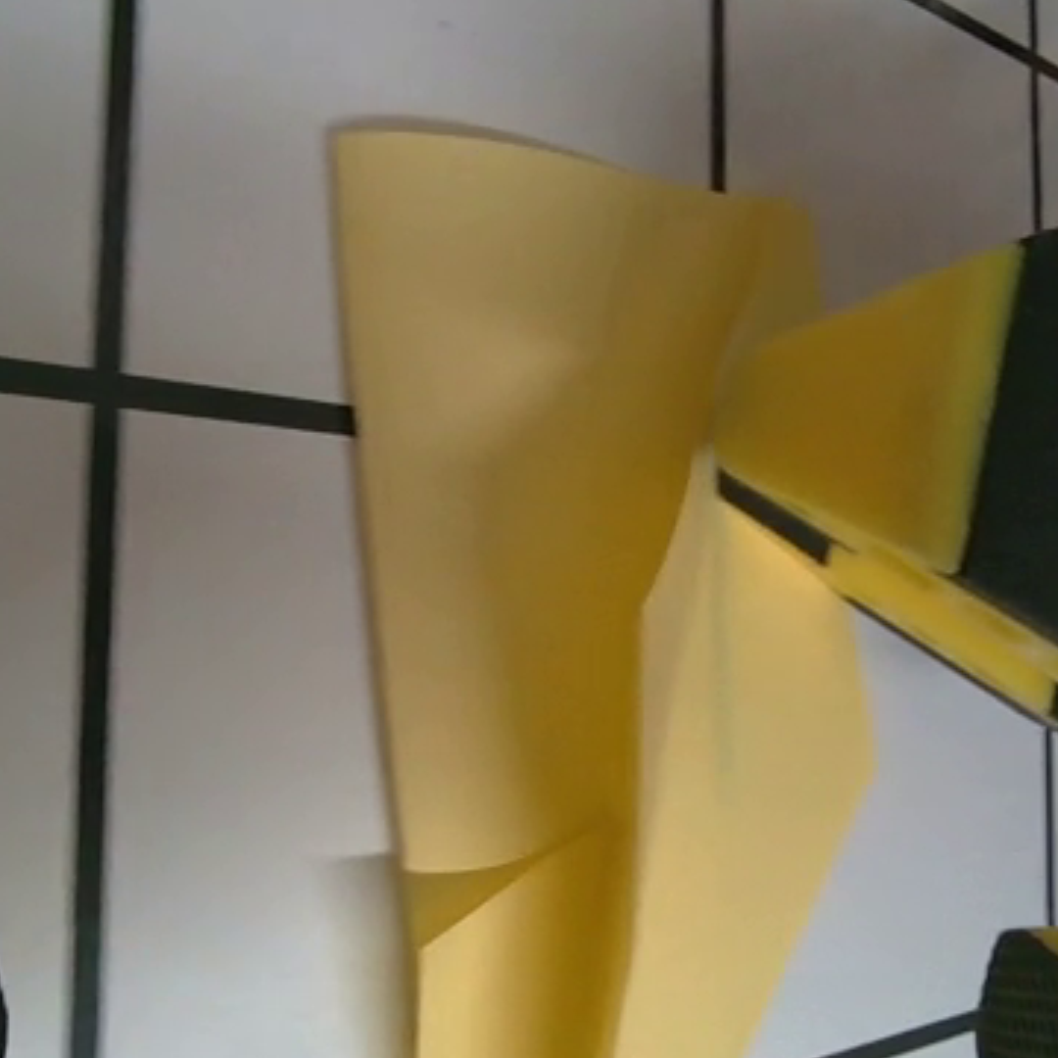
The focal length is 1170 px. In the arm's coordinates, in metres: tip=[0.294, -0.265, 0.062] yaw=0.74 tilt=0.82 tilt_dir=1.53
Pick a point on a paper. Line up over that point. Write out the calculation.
Paper: at (627, 703)
Going straight down, the gripper lands at: (213, 878)
Gap right in the picture ~ 0.066 m
Gap up in the picture ~ 0.019 m
Picture right, in the arm's axes = (cos(yaw), sin(yaw)) = (cos(0.74), sin(0.74)) = (0.738, 0.674)
Picture up, in the arm's axes = (-sin(yaw), cos(yaw)) = (-0.674, 0.738)
Move = gap right * picture right + gap up * picture up = 0.066 * (0.738, 0.674) + 0.019 * (-0.674, 0.738) = (0.036, 0.059) m
New position = tip + move = (0.294, -0.265) + (0.036, 0.059) = (0.330, -0.206) m
Distance to move = sqrt(0.036**2 + 0.059**2) = 0.069 m
Lined up to begin with (within 0.02 m)? 0.069 >= 0.02, so no
